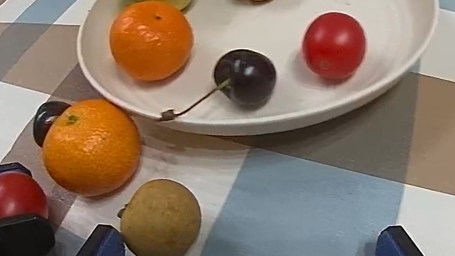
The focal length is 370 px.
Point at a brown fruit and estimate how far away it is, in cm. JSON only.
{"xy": [162, 221], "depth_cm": 11.4}
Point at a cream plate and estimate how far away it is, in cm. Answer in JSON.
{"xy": [424, 7], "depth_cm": 16.7}
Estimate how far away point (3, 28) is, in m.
0.272
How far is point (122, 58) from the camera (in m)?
0.165
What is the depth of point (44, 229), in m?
0.116
